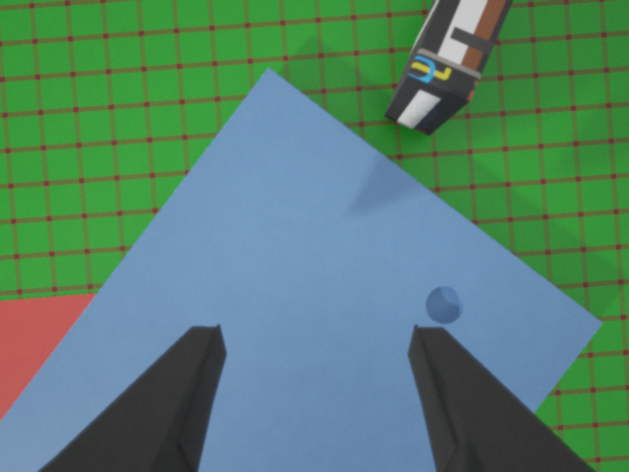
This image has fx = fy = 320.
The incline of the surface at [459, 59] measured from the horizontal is 0°.
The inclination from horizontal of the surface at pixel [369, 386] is 0°.
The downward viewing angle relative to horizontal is 90°.
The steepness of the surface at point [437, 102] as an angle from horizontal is 90°.
